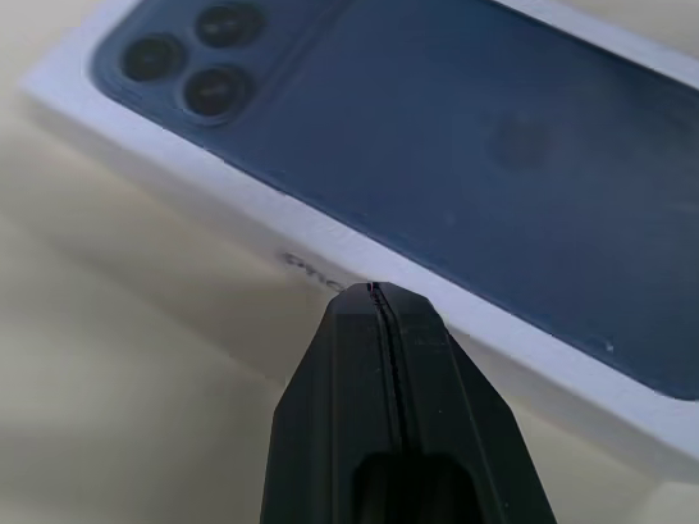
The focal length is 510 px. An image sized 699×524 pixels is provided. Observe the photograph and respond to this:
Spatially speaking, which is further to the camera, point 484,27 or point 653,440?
point 484,27

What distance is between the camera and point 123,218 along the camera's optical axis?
0.422 feet

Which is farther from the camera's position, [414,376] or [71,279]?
[71,279]

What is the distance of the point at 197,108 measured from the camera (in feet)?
0.35

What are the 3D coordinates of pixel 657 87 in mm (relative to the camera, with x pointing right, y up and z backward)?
(71, 40, -118)

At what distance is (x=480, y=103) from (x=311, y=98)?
1.48 inches

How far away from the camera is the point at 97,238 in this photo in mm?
125

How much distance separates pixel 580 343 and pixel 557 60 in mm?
67

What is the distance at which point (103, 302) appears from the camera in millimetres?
118

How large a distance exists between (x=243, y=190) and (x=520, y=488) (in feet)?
0.24

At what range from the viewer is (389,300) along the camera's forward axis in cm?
8.2

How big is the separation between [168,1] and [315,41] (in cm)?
3.7

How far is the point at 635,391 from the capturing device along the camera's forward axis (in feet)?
0.30

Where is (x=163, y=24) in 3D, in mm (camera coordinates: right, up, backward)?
(-44, 56, -115)

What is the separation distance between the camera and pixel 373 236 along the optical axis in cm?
10.0

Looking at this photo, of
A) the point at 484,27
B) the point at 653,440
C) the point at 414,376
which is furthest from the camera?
the point at 484,27

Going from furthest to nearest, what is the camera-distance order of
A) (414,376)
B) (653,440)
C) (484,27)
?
(484,27) → (653,440) → (414,376)

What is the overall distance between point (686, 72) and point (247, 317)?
0.12 meters

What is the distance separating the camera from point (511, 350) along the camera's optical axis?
94 millimetres

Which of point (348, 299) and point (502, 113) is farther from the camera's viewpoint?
point (502, 113)

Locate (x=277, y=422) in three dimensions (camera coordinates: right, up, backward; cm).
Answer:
(-0.9, -2.1, -6.5)

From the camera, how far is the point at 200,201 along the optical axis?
0.352 feet

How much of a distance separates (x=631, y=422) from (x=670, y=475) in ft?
0.07
